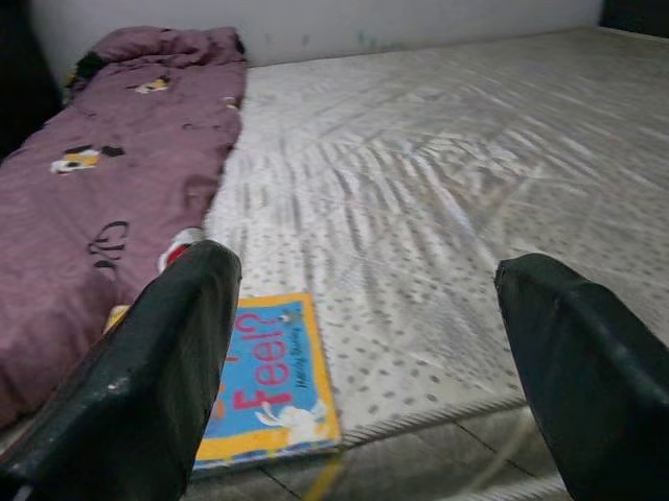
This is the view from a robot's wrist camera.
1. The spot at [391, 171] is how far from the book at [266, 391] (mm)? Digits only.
432
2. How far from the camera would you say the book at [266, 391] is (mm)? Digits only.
334
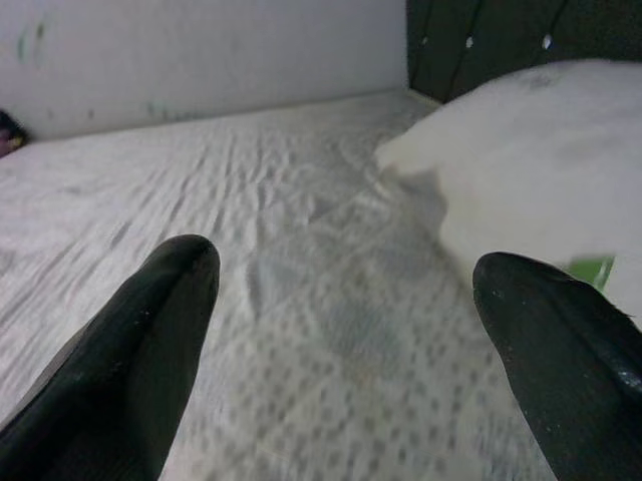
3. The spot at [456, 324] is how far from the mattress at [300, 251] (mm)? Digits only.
220
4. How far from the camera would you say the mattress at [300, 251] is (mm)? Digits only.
523
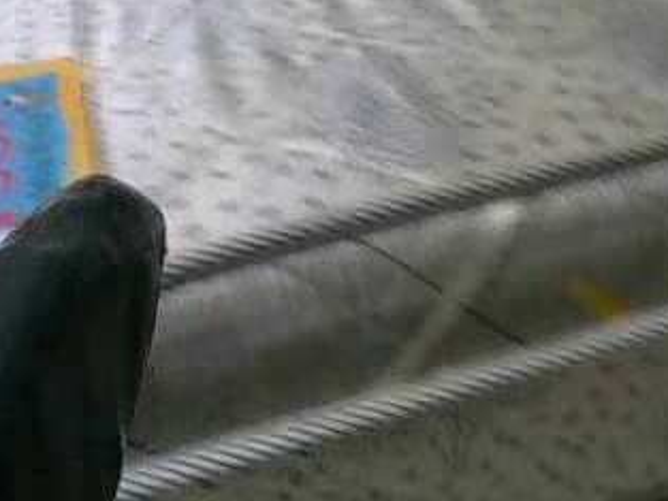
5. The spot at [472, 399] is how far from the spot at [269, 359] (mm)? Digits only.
87
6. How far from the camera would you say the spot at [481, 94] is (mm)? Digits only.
391
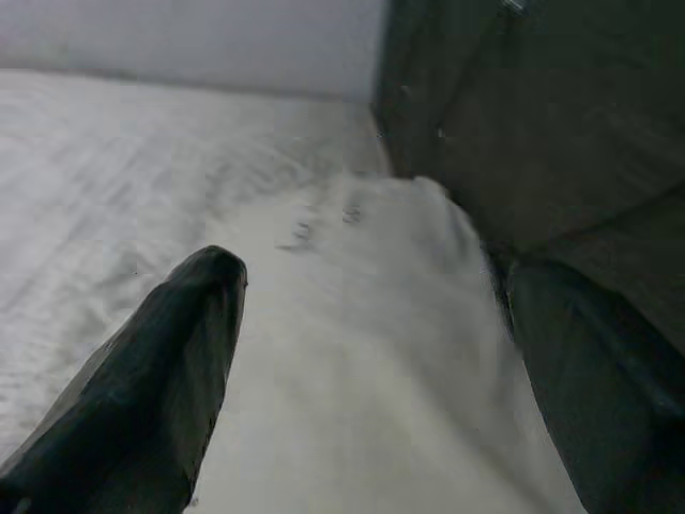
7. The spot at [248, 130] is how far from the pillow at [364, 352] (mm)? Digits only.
816
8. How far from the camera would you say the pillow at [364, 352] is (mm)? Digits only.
284
